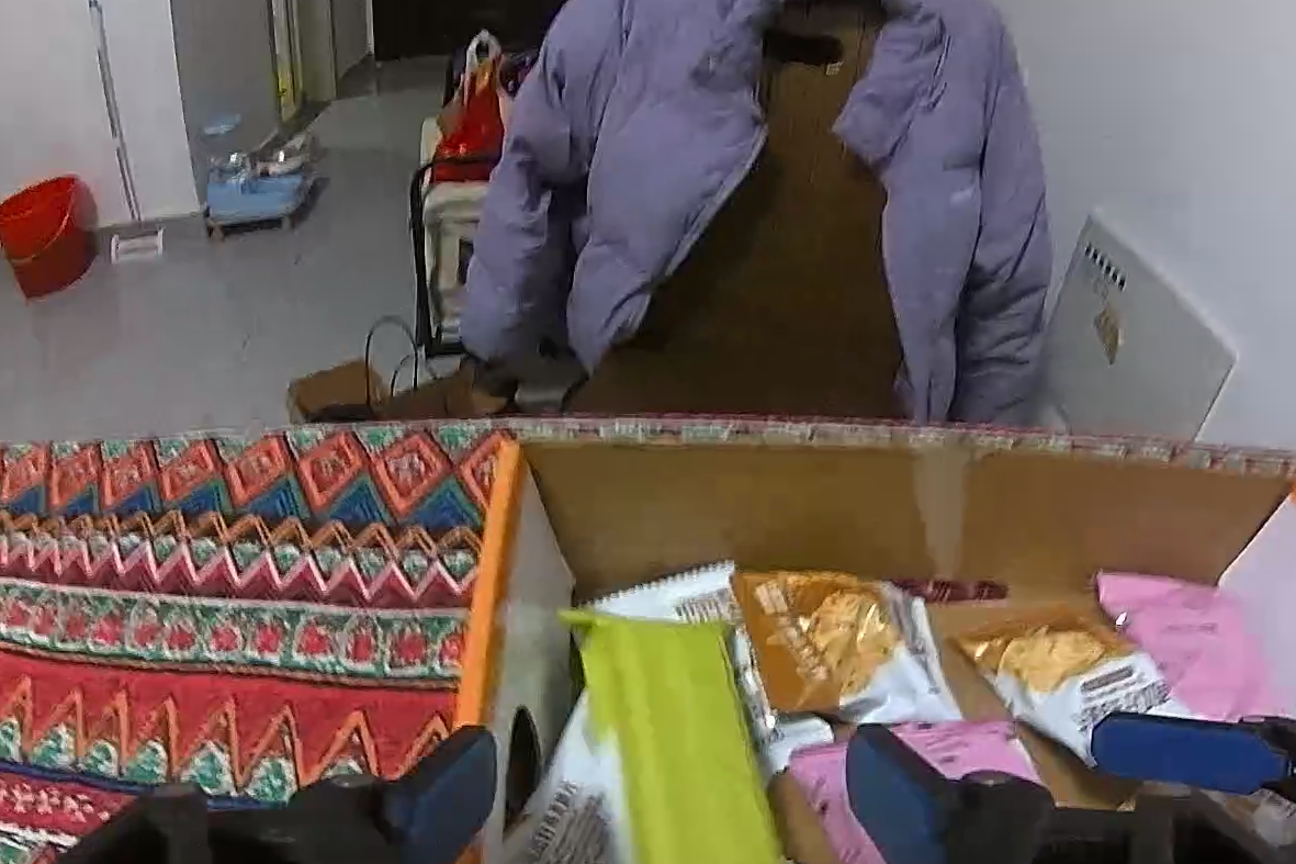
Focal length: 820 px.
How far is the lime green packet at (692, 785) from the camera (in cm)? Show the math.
Real size ≈ 3.4 cm
Edges: (627, 801), (756, 770)
Apparent size = √((756 - 627)² + (801 - 770)²) = 133 px
Depth = focal length · real size / apparent size = 820 · 3.4 / 133 = 21.0 cm
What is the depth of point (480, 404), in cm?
107.4
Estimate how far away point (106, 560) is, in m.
0.279
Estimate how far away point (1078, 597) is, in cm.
31.2
